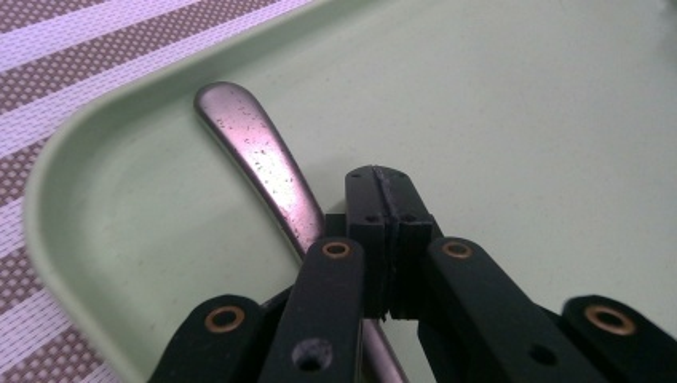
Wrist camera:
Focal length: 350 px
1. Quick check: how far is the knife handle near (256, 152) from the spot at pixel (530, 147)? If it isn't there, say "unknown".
118mm
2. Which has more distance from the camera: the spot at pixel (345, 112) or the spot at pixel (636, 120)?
the spot at pixel (636, 120)
